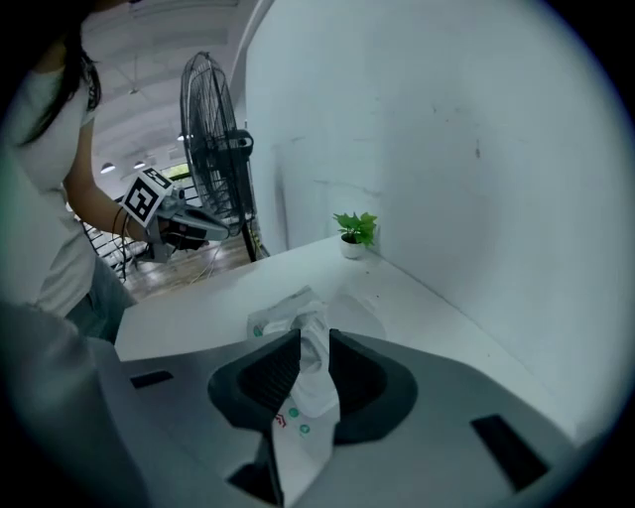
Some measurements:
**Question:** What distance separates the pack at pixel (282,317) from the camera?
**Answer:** Around 0.164 meters

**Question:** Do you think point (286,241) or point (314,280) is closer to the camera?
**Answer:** Point (314,280)

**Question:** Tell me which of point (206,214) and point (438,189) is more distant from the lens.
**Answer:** Point (206,214)

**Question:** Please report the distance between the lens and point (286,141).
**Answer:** Around 0.547 meters

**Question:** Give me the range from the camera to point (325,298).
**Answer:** Around 0.247 meters

